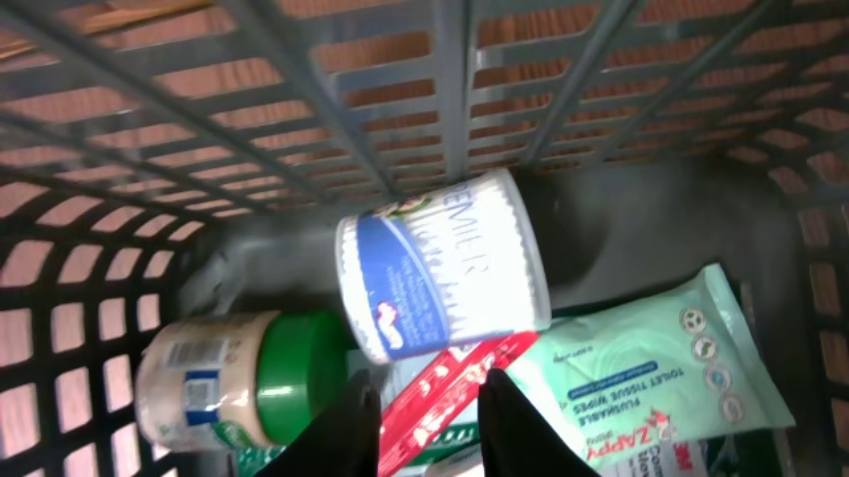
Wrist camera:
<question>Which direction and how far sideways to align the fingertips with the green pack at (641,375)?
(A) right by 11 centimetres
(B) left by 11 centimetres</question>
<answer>(A)</answer>
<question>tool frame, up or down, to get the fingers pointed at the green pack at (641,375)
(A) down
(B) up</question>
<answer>(A)</answer>
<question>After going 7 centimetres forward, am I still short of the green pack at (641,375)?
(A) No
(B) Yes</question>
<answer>(B)</answer>
